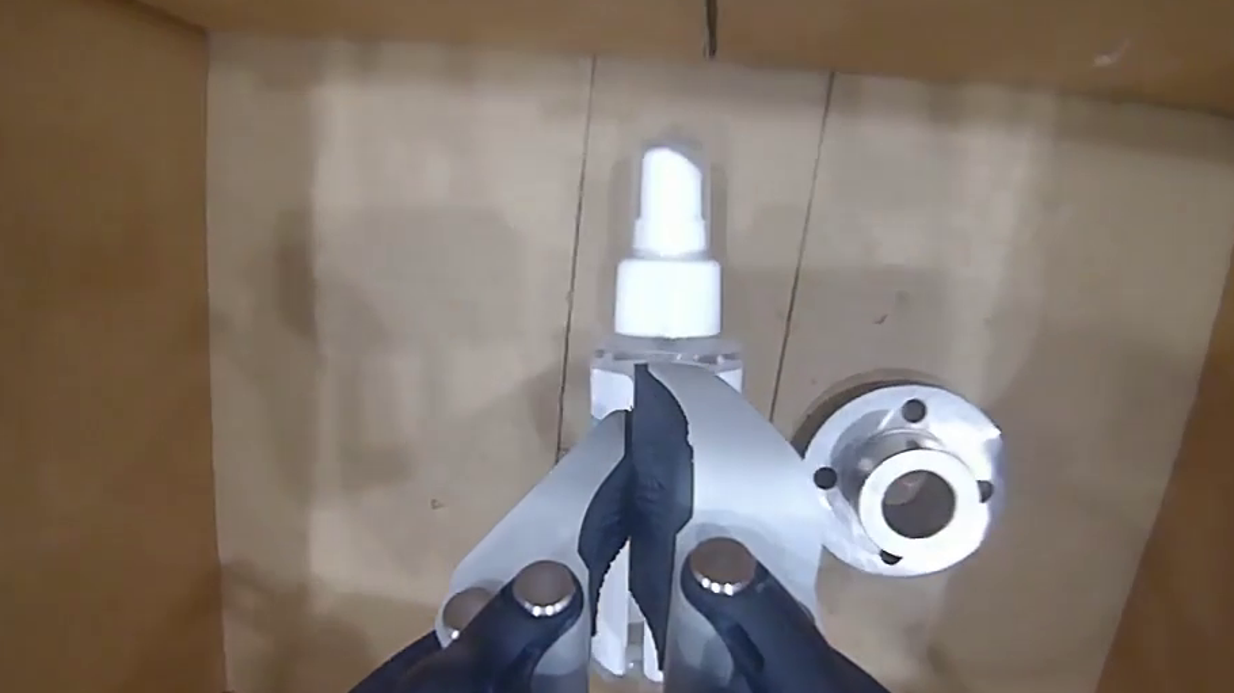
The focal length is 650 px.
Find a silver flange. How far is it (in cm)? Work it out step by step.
Pixel: (903, 463)
Edges: (884, 383), (933, 571)
Apparent size = sqrt((933 - 884)^2 + (571 - 383)^2) = 194 px
Actual size ≈ 5.2 cm
Distance = focal length * actual size / apparent size = 650 * 5.2 / 194 = 17.4 cm
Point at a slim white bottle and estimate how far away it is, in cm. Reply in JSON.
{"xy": [669, 278], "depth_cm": 15.0}
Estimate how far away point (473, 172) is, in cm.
18.0
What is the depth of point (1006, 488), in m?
0.184
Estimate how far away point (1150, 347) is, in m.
0.172
